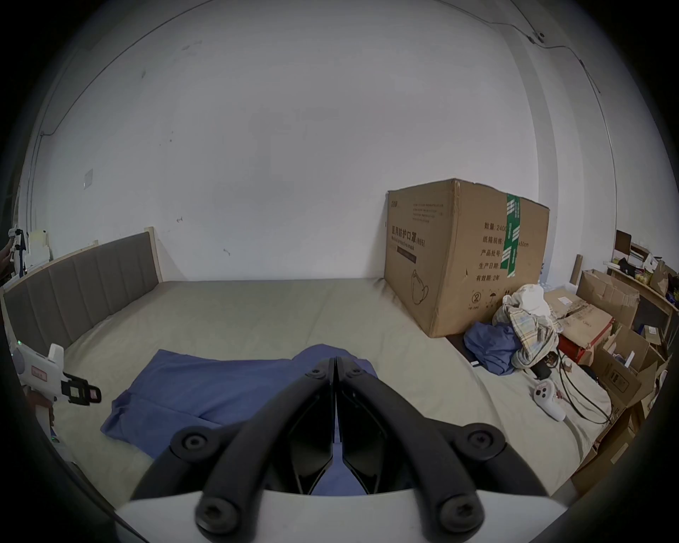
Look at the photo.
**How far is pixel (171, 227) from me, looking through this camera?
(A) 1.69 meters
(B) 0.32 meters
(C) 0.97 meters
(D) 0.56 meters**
C

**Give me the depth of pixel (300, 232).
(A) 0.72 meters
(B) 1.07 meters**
B

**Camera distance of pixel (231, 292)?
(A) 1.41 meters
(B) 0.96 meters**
B

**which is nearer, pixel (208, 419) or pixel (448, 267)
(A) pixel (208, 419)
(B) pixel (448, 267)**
A

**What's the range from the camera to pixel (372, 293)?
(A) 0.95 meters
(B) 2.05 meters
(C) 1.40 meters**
A

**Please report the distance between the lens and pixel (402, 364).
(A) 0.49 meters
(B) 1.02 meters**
A

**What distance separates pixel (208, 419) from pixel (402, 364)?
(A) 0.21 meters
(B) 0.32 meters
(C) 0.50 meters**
C

